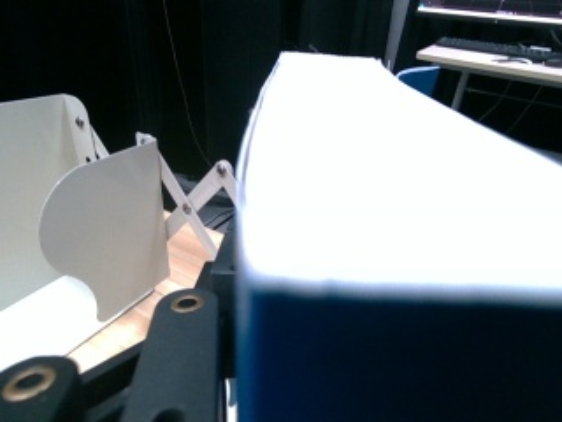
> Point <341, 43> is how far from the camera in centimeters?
179 cm.
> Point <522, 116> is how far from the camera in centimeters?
163 cm.
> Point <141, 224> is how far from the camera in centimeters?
31 cm.
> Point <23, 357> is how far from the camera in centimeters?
30 cm.
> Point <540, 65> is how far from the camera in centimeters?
121 cm.
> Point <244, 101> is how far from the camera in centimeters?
154 cm.
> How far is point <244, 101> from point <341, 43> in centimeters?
61 cm.
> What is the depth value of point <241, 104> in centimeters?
155 cm.
